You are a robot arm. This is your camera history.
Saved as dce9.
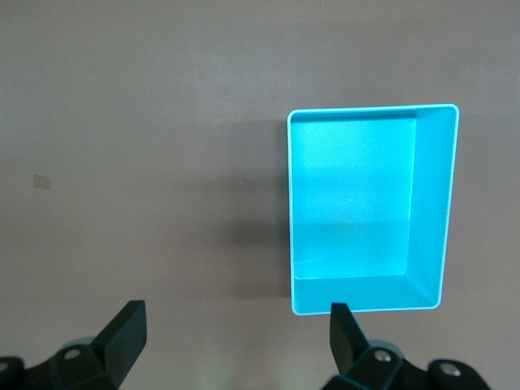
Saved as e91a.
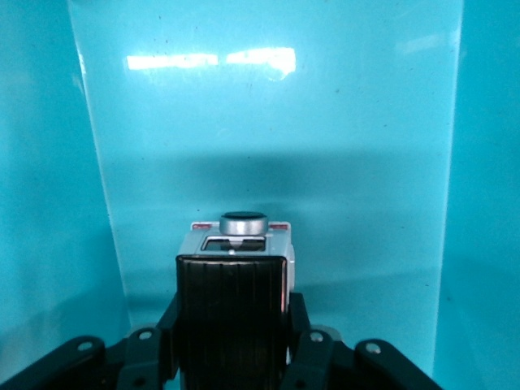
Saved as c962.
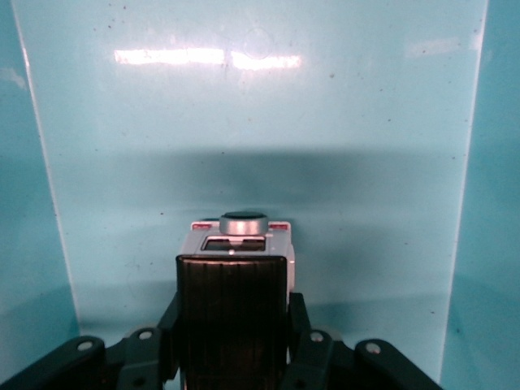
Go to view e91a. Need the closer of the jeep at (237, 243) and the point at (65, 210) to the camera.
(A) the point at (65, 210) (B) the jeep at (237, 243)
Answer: B
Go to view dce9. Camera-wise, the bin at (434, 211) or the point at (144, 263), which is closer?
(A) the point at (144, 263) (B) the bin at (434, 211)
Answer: B
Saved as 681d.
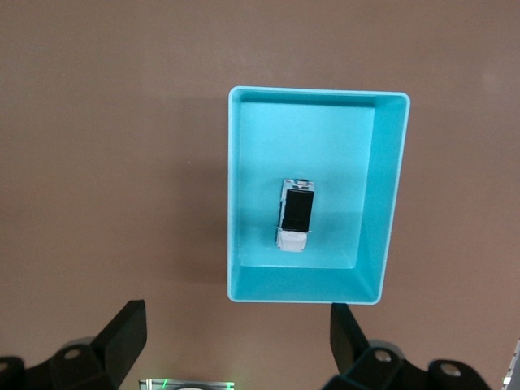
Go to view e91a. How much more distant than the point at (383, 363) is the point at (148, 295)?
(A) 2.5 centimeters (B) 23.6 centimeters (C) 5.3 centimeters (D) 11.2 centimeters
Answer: D
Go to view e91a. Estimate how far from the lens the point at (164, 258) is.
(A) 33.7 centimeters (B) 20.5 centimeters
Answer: B
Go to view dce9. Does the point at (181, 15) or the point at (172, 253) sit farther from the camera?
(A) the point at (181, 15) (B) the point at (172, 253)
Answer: B
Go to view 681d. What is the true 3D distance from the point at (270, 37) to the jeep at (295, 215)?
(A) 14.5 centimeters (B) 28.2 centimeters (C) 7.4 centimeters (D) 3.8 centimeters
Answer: B
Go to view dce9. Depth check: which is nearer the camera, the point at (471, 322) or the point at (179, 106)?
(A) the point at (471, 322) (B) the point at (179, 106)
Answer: B
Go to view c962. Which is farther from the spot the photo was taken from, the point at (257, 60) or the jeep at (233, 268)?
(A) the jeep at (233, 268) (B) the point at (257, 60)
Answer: B
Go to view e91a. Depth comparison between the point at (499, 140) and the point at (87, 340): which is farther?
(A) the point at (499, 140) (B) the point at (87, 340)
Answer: A
